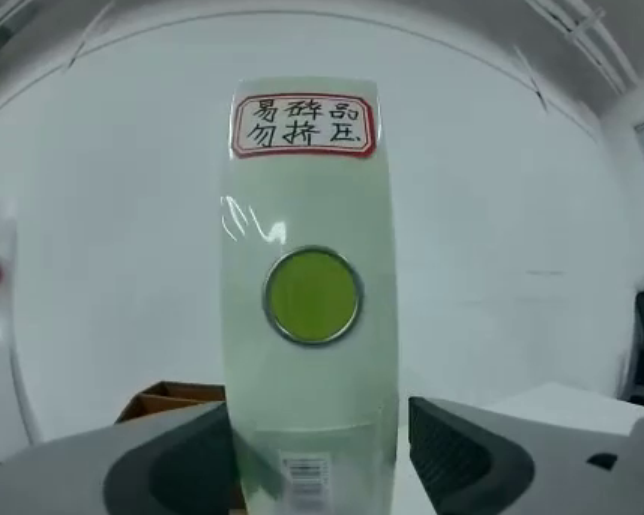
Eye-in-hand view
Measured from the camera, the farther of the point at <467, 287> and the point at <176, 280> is the point at <467, 287>.
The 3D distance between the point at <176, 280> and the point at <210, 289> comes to 0.092 m.
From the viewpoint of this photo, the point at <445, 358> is 0.534 m away.
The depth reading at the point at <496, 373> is 0.546 m.
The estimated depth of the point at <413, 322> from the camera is 0.541 m.
